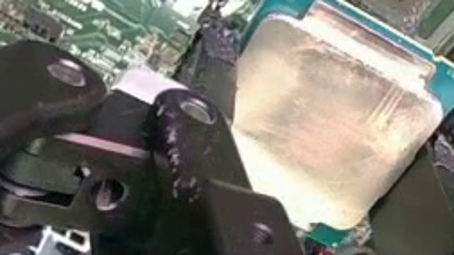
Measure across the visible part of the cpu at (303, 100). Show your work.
Real span ≈ 4.1 cm
Opposite edges: (237, 62), (407, 162)
Span in the image = √((407 - 237)² + (162 - 62)²) = 197 px
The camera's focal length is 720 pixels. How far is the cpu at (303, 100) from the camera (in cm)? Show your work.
Distance = focal length · real span / span in the image = 720 · 4.1 / 197 = 15.0 cm
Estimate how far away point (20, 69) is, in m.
0.098
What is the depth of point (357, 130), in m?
0.145
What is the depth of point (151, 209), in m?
0.108
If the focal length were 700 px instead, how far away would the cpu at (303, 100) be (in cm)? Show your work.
Distance = focal length · real span / span in the image = 700 · 4.1 / 197 = 14.6 cm
